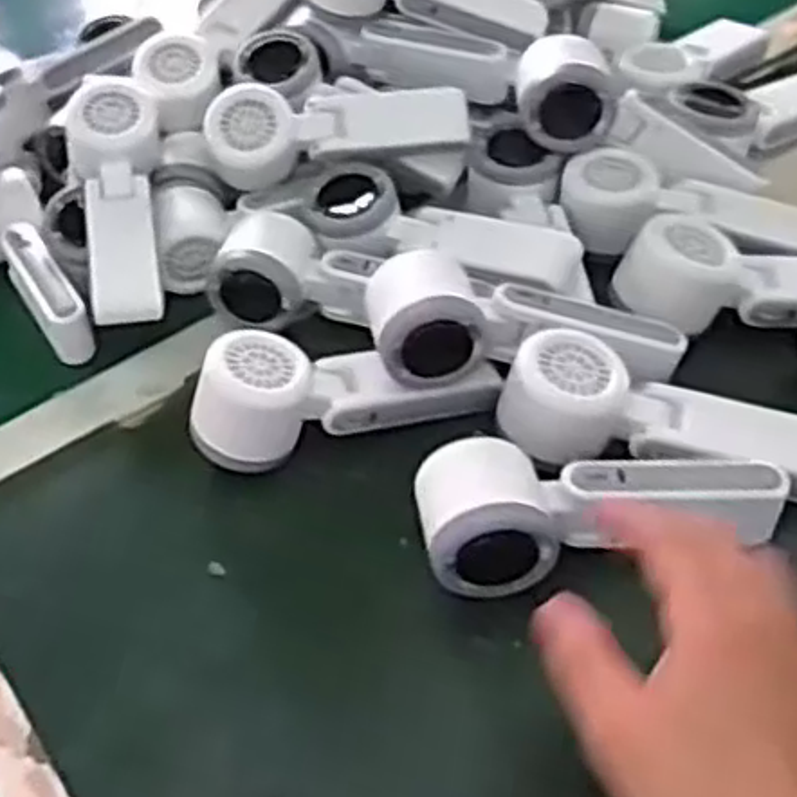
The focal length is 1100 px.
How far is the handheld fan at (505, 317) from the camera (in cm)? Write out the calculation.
Opposite edges: (372, 335), (683, 337)
Actual span ≈ 16.8 cm
Span in the image = √((683 - 372)² + (337 - 335)²) = 311 px
Distance from the camera = focal length · actual span / span in the image = 1100 · 16.8 / 311 = 59.4 cm
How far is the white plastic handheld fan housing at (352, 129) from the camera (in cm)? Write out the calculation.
Opposite edges: (202, 135), (470, 135)
Actual span ≈ 17.3 cm
Span in the image = 470 - 202 = 268 px
Distance from the camera = focal length · actual span / span in the image = 1100 · 17.3 / 268 = 71.0 cm
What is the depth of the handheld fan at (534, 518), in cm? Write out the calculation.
Opposite edges: (412, 495), (790, 495)
Actual span ≈ 17.8 cm
Span in the image = 790 - 412 = 378 px
Distance from the camera = focal length · actual span / span in the image = 1100 · 17.8 / 378 = 51.8 cm
